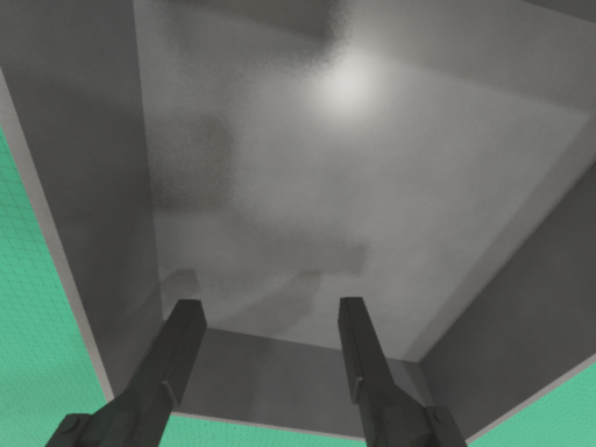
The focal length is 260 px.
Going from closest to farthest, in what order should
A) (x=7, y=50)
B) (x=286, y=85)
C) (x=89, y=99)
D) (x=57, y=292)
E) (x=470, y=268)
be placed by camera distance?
(x=7, y=50) → (x=89, y=99) → (x=286, y=85) → (x=470, y=268) → (x=57, y=292)

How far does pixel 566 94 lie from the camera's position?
10.4cm

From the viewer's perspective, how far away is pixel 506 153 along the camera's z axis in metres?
0.12

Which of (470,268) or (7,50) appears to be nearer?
(7,50)

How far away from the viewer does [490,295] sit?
0.517 feet

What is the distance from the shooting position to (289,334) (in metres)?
0.20

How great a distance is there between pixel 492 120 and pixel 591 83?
35 millimetres

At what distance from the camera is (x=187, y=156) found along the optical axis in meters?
0.12

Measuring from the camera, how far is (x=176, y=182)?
131mm

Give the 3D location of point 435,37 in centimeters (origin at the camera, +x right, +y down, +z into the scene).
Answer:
(5.1, -6.8, 9.6)

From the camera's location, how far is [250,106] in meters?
0.11

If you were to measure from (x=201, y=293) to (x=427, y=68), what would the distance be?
17.4 centimetres

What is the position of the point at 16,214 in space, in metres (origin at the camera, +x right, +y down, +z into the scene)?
(-0.161, -0.005, 0.150)

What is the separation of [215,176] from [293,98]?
52mm

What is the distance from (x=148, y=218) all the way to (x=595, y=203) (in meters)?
0.21

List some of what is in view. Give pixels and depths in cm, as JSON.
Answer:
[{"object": "bin", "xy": [317, 192], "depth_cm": 13.2}]

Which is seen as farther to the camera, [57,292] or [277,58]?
[57,292]

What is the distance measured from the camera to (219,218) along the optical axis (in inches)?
5.59
